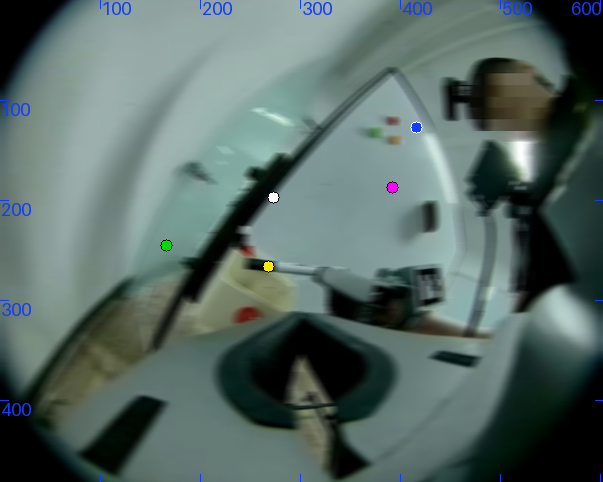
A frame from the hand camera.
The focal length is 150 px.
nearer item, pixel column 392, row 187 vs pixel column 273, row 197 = pixel column 273, row 197
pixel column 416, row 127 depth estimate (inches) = 13.8
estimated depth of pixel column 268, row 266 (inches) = 7.6
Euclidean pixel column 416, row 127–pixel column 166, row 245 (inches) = 63.0
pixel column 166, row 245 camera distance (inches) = 35.7
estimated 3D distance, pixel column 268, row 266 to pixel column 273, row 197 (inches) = 5.2
